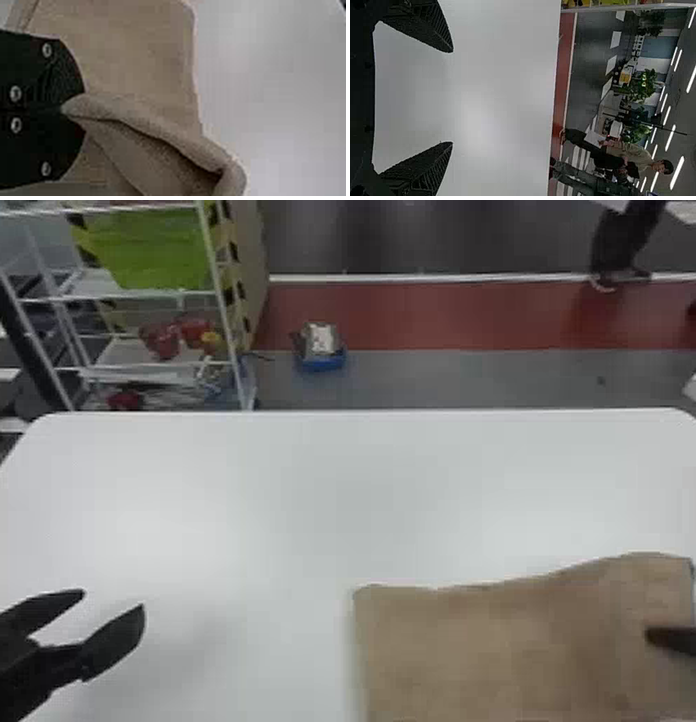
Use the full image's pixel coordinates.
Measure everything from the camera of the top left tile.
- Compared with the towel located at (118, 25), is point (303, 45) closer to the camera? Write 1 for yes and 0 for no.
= 0
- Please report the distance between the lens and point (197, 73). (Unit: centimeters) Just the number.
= 46.0
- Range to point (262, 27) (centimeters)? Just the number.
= 61.4
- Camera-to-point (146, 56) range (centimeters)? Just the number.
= 40.9
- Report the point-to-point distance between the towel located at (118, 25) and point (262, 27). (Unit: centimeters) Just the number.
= 27.5
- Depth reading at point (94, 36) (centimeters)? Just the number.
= 39.4
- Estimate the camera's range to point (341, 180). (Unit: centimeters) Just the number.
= 42.9
